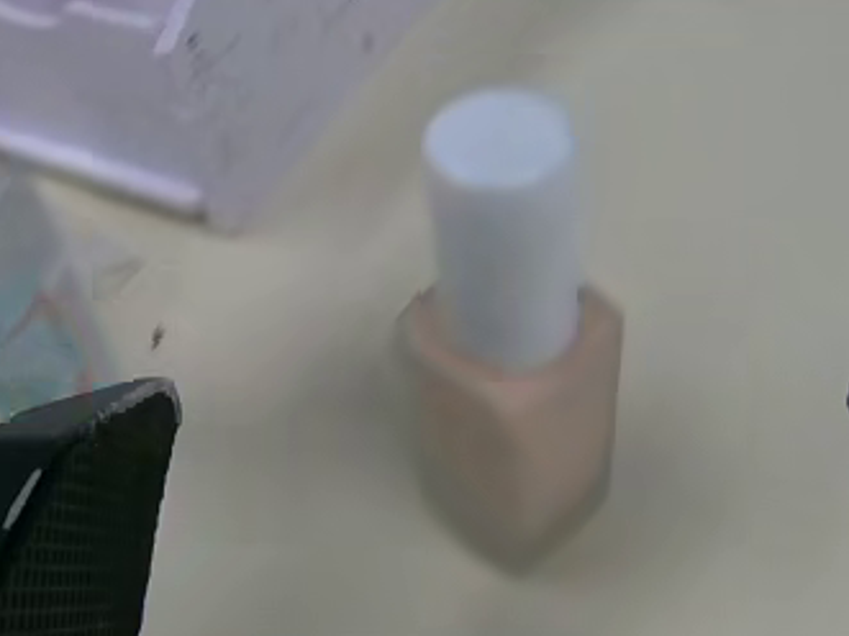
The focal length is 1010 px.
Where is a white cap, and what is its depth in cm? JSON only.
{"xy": [498, 147], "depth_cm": 15.5}
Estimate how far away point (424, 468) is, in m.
0.236
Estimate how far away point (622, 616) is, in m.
0.211
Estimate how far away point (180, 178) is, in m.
0.295
